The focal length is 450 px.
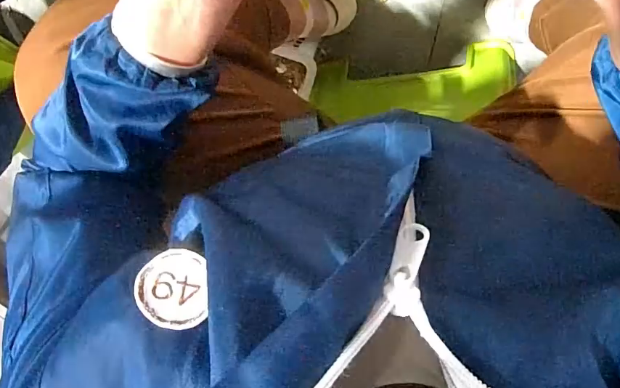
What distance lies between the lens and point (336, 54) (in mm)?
795

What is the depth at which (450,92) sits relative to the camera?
2.129 feet

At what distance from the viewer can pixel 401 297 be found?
0.125 metres

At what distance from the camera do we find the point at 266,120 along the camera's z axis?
40.8 cm

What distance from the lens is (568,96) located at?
1.065 feet

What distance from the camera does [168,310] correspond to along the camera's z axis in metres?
0.147

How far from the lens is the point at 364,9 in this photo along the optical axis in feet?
2.403

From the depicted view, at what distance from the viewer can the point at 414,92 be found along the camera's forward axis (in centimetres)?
68.5
